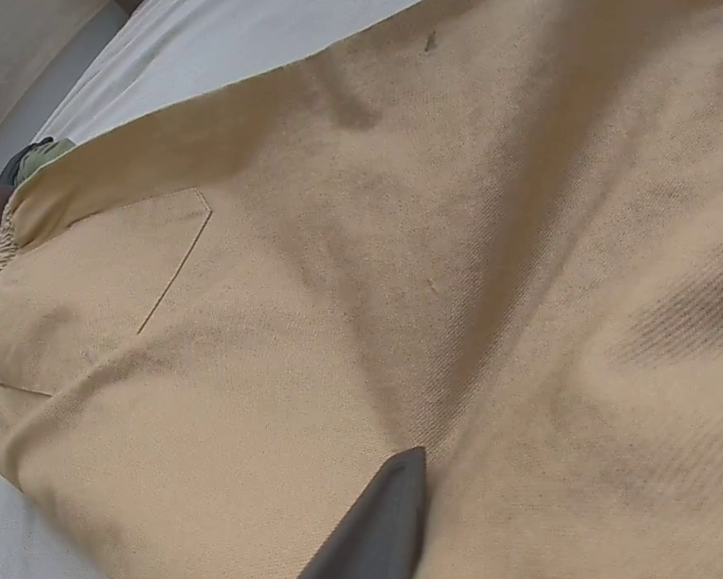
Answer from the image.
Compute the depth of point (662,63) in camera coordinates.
I'd say 5.1 inches.
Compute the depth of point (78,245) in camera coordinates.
I'd say 11.4 inches.
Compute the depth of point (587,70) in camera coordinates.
I'd say 5.5 inches.
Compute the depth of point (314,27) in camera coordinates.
I'd say 11.1 inches.
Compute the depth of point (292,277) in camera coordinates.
I'd say 7.6 inches.
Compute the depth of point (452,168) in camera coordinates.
I'd say 6.2 inches.
